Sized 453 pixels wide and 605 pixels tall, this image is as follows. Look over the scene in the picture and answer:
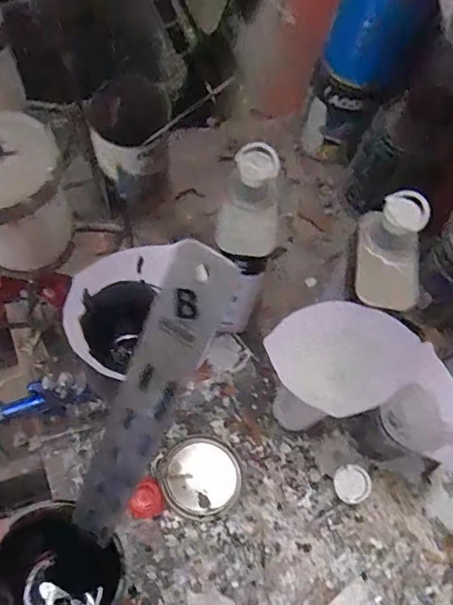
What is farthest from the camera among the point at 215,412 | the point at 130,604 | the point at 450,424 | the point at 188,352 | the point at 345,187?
the point at 345,187

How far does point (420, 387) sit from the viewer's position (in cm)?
57.6

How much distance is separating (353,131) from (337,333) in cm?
38.5

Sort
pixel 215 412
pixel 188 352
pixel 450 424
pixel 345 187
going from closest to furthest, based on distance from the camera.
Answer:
pixel 188 352, pixel 450 424, pixel 215 412, pixel 345 187

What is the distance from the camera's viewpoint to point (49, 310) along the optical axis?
0.617 metres

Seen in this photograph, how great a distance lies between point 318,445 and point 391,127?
1.445 ft

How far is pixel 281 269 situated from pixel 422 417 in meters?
0.289

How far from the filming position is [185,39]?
127.5cm

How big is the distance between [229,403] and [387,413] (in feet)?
0.612

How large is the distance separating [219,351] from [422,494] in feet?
0.985

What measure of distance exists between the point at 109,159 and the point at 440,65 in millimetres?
409

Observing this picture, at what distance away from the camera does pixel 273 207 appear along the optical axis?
22.67 inches

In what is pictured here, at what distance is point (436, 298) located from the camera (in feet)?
2.259

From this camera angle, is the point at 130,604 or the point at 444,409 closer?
the point at 130,604

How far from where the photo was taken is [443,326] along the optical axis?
0.702 m

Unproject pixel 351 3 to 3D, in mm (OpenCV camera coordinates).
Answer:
(145, -350, 676)

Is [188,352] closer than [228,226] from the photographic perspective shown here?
Yes

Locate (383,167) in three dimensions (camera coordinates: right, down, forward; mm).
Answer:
(218, -184, 769)

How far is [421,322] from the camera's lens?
2.338 ft

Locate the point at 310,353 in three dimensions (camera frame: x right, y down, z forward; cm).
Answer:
(8.4, 5.4, 51.3)

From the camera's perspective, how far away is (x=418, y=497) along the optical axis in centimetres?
59.3

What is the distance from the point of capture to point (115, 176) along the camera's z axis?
686 mm
